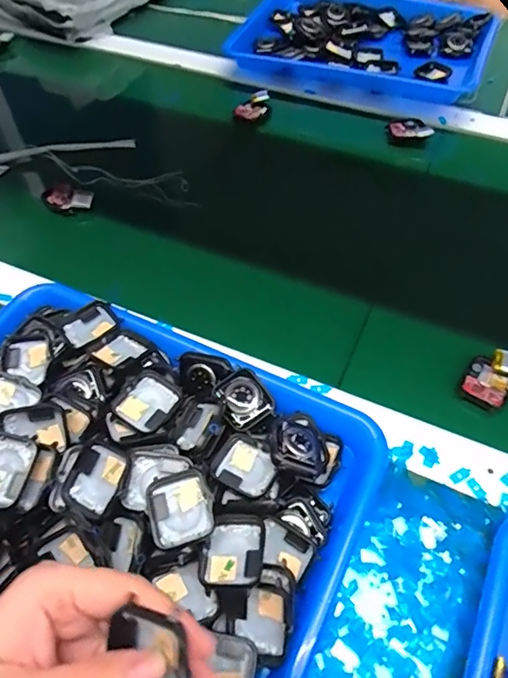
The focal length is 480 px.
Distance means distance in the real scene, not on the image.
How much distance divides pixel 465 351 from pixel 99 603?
324 millimetres

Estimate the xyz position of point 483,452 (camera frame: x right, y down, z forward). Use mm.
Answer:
(170, 84, 353)

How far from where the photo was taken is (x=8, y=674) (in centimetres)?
19.2

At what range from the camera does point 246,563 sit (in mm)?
284

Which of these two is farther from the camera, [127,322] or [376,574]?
[127,322]

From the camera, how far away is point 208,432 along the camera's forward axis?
32.3cm

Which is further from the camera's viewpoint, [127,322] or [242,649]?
[127,322]

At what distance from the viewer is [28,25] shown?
713 mm

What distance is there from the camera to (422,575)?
1.019 ft

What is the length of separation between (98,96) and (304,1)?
353 mm

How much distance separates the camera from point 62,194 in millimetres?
521

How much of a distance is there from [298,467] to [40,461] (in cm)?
16.4

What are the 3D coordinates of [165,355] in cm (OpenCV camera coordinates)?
(-7.0, 1.3, 38.3)

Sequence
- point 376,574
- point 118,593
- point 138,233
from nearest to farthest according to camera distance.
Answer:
1. point 118,593
2. point 376,574
3. point 138,233

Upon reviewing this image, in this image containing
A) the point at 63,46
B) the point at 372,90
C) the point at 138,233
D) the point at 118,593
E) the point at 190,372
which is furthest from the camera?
the point at 63,46

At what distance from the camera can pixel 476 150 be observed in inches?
22.79

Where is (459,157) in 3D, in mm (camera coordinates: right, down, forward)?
(251, -221, 583)

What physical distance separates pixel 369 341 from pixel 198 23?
0.625 metres

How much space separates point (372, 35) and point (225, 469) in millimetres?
632

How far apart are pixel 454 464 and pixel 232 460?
0.534 ft

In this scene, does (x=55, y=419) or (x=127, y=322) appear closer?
(x=55, y=419)

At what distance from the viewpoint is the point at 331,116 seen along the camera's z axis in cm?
60.0

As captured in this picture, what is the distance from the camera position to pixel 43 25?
0.719 meters
